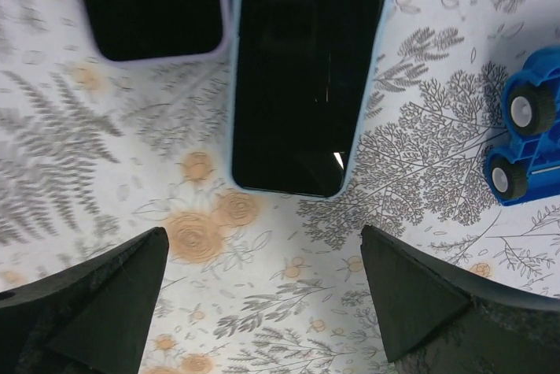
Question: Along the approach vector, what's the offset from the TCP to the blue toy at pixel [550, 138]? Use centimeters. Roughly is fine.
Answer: 5 centimeters

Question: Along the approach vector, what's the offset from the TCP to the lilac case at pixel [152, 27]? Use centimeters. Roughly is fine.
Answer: 9 centimeters

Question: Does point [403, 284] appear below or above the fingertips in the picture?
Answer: Below

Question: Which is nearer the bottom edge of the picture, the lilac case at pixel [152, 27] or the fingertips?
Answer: The fingertips

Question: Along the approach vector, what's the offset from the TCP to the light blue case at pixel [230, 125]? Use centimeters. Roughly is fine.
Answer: 7 centimeters

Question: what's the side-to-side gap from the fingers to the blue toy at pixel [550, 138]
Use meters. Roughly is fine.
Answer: Right: 0.15 meters

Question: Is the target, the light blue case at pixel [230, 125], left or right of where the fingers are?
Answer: Left

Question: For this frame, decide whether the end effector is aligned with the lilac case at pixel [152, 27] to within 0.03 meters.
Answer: No

